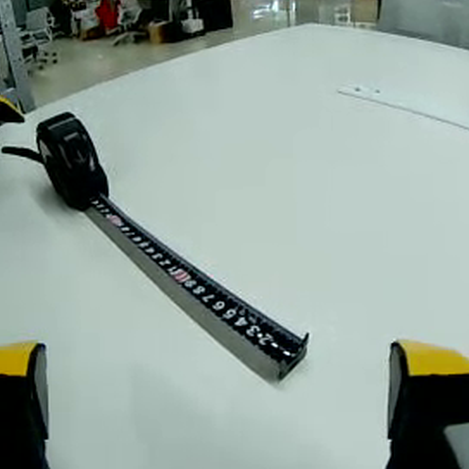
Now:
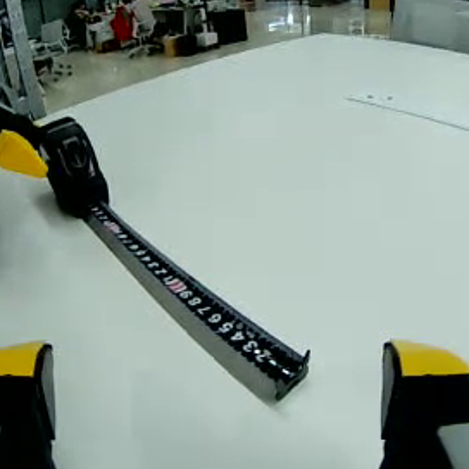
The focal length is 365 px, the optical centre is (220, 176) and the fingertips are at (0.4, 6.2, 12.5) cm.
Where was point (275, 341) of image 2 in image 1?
[276, 325]
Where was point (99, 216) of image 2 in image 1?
[100, 209]
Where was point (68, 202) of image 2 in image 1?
[69, 196]
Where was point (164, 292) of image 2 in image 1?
[169, 281]
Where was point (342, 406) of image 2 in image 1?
[339, 385]
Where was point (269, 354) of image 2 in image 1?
[271, 337]
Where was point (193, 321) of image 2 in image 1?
[199, 308]
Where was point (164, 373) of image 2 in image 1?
[172, 358]
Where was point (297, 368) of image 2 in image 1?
[297, 349]
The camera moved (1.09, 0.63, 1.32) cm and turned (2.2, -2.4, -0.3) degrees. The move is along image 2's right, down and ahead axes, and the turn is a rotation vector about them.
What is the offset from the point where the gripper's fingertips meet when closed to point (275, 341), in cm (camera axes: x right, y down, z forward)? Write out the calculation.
Match in image 1: (276, 325)
Lens distortion: large, but it has little effect on this depth
Without the rotation = (276, 325) rotated by (-2.2, 2.4, 0.3) degrees = (292, 343)
Parallax in x = 292 - 275 = 17 px
Pixels from centre = 292 - 220 = 72 px
Depth = (focal length * move right - pixels from centre * move ahead) / parallax = (365 * 1.09 - 72 * 1.32) / 17 = (397.85 - 95.04) / 17 = 302.81 / 17 = 17.8 cm
Right of the camera ≈ 2.9 cm
Down from the camera ≈ 8.7 cm
From the fingertips = (right, down, depth) - fingertips = (2.9, 8.7, 17.8) - (0.4, 6.2, 12.5) = (2.5, 2.5, 5.3) cm
Between the fingers? no
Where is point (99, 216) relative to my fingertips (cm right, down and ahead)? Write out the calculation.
Match in image 1: (100, 209)
Lens distortion: small
Without the rotation = (100, 209) rotated by (-2.2, 2.4, 0.3) degrees = (116, 222)
Parallax in x = 116 - 99 = 17 px
Pixels from centre = 116 - 220 = -104 px
Depth = (focal length * move right - pixels from centre * move ahead) / parallax = (365 * 1.09 - (-104) * 1.32) / 17 = (397.85 - (-137.28)) / 17 = 535.13 / 17 = 31.5 cm
Right of the camera ≈ -10.9 cm
Down from the camera ≈ 3.6 cm
From the fingertips = (right, down, depth) - fingertips = (-10.9, 3.6, 31.5) - (0.4, 6.2, 12.5) = (-11.3, -2.6, 19.0) cm
Between the fingers? no
